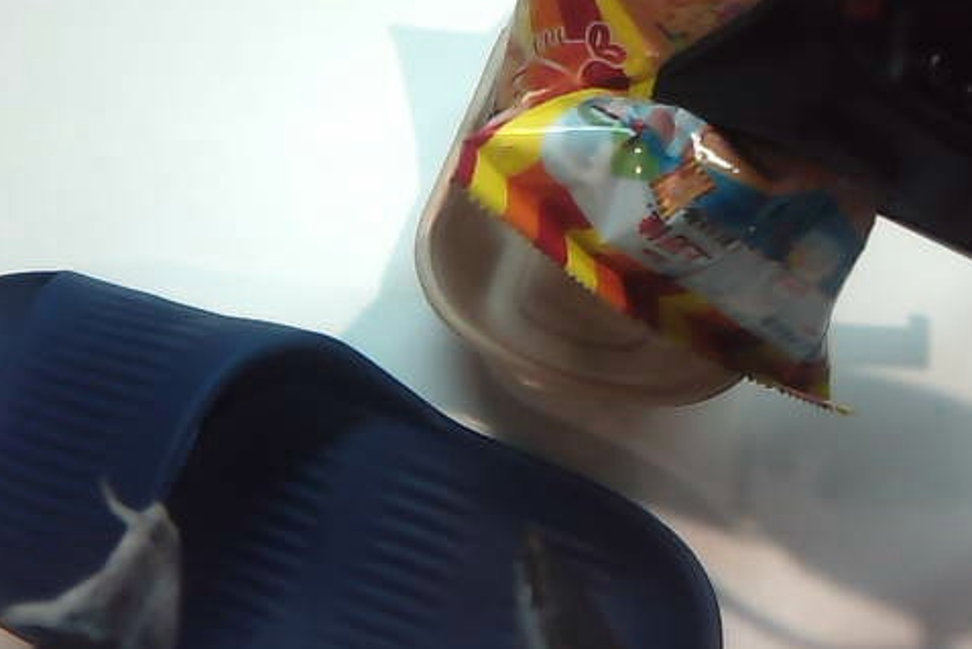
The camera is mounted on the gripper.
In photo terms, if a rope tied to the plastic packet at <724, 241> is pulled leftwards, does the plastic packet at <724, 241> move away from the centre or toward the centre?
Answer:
toward the centre
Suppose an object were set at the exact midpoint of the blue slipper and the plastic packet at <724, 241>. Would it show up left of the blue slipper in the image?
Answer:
no
